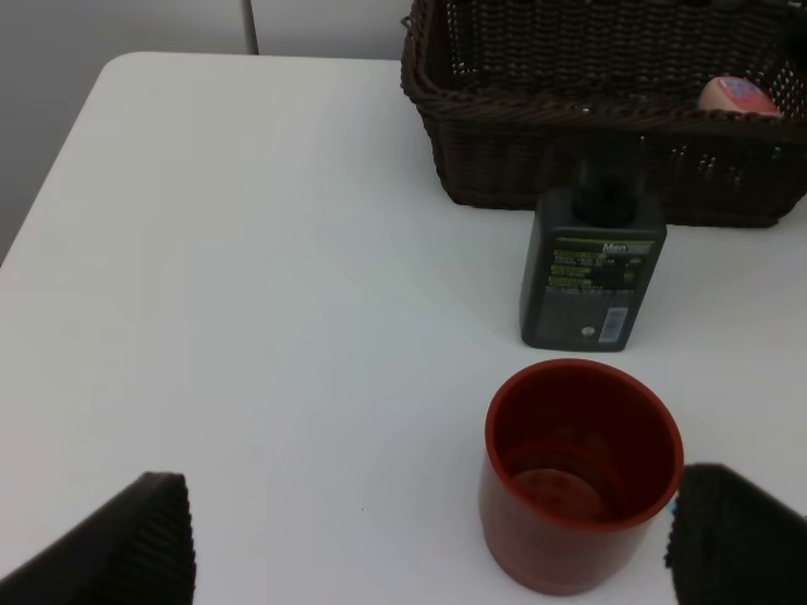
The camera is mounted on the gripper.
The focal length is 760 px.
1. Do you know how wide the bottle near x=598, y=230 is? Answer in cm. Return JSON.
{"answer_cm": 6.5}
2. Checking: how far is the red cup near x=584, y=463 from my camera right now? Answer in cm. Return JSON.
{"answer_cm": 40.4}
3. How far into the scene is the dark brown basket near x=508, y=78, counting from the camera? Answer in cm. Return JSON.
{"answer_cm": 63.5}
